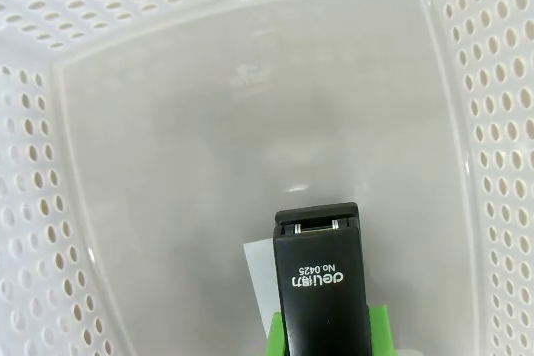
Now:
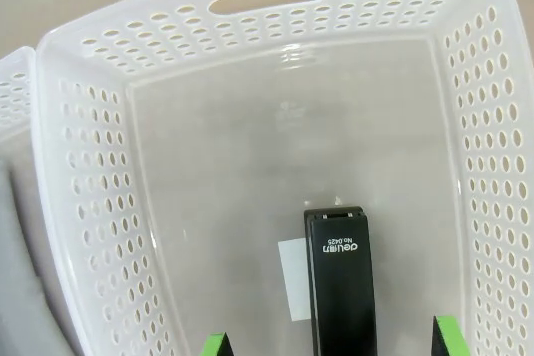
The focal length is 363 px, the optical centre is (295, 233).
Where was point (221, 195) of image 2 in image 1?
[168, 190]
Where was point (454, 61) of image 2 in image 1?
[452, 10]
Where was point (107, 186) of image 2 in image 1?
[24, 188]
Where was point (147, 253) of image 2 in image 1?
[84, 268]
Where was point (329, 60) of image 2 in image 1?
[297, 14]
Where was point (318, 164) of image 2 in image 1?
[289, 143]
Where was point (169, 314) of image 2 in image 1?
[119, 341]
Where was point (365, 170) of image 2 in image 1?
[350, 147]
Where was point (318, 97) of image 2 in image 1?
[285, 59]
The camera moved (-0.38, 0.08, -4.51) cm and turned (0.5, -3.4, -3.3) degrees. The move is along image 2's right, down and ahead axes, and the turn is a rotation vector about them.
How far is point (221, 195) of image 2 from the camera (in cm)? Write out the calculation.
Match in image 1: (168, 190)
Lens distortion: too large to triangulate
Estimated depth ~ 20.1 cm
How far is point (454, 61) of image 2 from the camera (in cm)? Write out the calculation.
Match in image 1: (452, 10)
Lens distortion: too large to triangulate
Estimated depth ~ 17.1 cm
